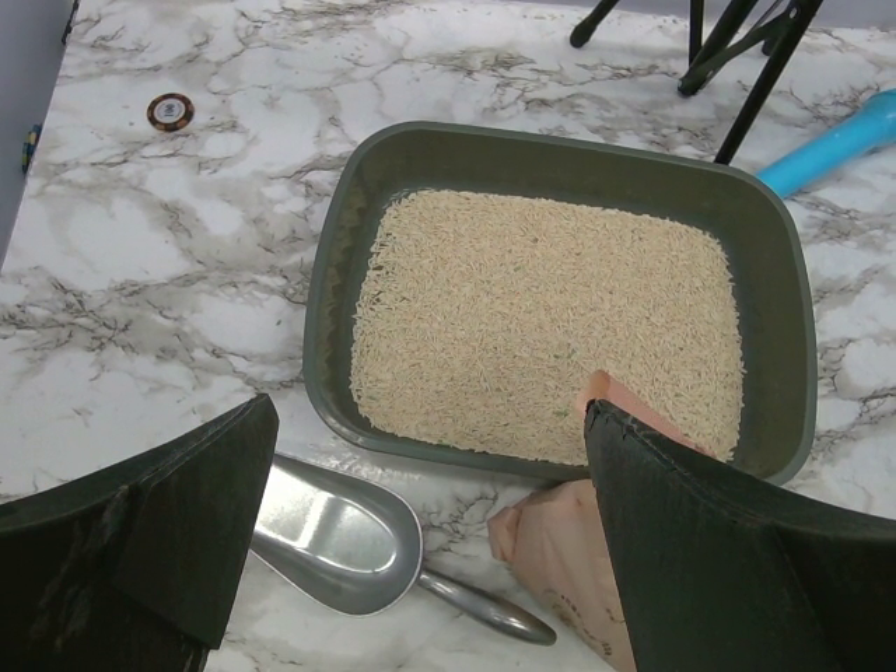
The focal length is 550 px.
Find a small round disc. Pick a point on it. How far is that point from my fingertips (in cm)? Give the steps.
Where the fingertips would meet: at (428, 412), depth ≈ 14.9 cm
Small round disc: at (170, 112), depth ≈ 48.2 cm
Ahead = object depth − fingertip depth = 48.2 − 14.9 = 33.3 cm
Right of the fingertips ≈ -24.4 cm
Down from the fingertips ≈ -22.3 cm
Total distance = √(ahead² + right² + down²) = √(33.3² + (-24.4)² + (-22.3)²) = 46.9 cm
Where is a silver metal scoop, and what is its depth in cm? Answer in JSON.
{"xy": [333, 532], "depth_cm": 38.6}
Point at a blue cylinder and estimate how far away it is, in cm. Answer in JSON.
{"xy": [870, 129], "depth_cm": 48.7}
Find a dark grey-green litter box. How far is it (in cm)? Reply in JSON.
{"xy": [409, 157], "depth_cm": 44.3}
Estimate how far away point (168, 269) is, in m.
0.439
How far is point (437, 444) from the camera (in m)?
0.405
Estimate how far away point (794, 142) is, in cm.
52.1
